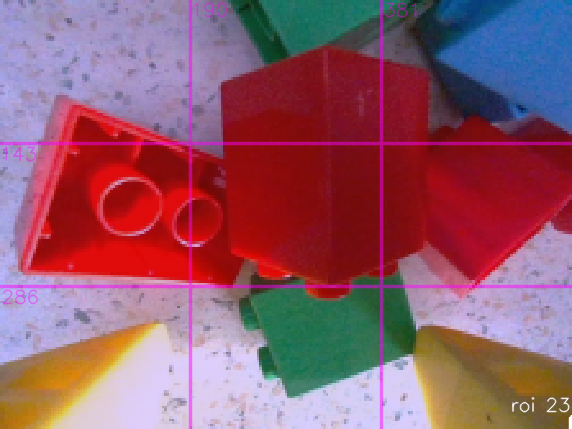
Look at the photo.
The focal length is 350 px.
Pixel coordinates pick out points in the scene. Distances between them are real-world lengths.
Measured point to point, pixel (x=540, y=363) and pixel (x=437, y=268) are 3 cm apart.
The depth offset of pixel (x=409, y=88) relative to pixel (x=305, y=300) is -2 cm.
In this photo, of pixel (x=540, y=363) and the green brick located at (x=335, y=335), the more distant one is the green brick located at (x=335, y=335).
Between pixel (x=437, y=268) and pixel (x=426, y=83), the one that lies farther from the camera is pixel (x=437, y=268).
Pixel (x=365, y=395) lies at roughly 11 cm from the camera.
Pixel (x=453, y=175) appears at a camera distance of 8 cm.
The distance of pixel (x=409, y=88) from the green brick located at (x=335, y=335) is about 6 cm.
